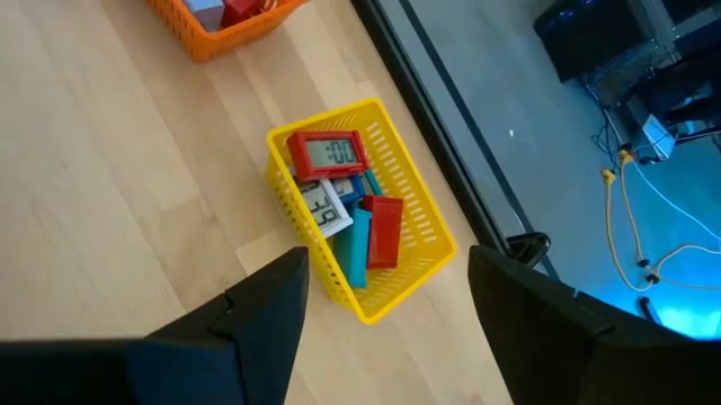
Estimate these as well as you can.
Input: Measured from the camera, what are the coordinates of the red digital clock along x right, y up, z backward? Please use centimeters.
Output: -2.2, 3.3, -28.1
